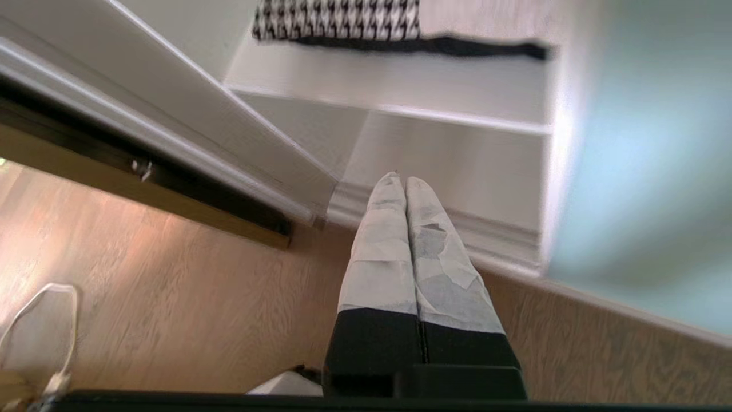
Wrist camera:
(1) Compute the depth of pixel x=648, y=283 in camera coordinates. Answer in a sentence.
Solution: It's about 52.0 cm away.
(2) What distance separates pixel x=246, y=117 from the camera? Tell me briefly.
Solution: Roughly 71.5 cm.
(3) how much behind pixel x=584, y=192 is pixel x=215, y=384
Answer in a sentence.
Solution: Pixel x=215, y=384 sits 76.8 cm further back.
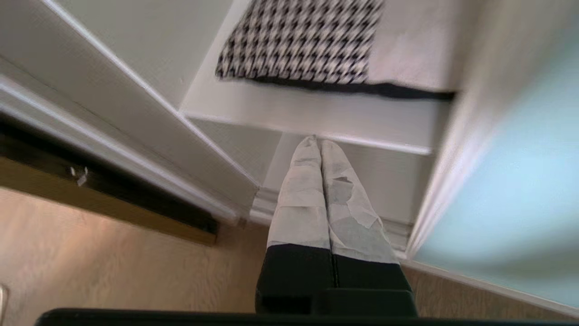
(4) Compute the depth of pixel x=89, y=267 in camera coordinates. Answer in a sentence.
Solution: It's about 116.6 cm away.
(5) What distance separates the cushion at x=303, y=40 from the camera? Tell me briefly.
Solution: Roughly 42.2 cm.
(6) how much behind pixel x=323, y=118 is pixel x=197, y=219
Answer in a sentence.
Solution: Pixel x=197, y=219 sits 52.1 cm further back.
